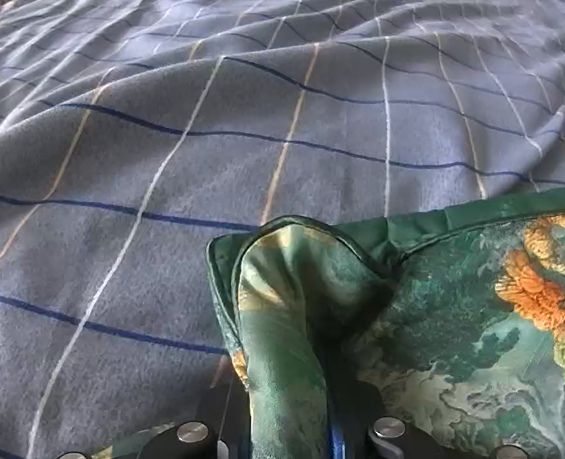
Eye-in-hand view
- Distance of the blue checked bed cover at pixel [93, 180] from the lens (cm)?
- The camera is 15.7 centimeters from the blue checked bed cover at pixel [93, 180].
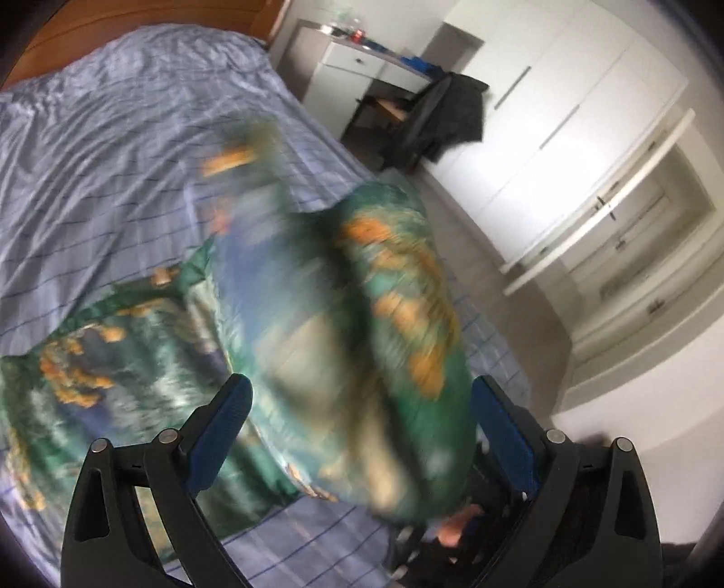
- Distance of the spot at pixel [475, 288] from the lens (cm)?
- The camera is 172.5 centimeters from the spot at pixel [475, 288].
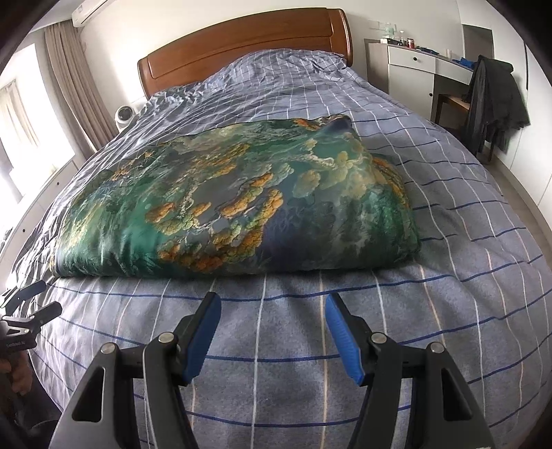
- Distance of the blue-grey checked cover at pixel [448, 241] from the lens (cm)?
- The camera is 16.1 centimeters from the blue-grey checked cover at pixel [448, 241].
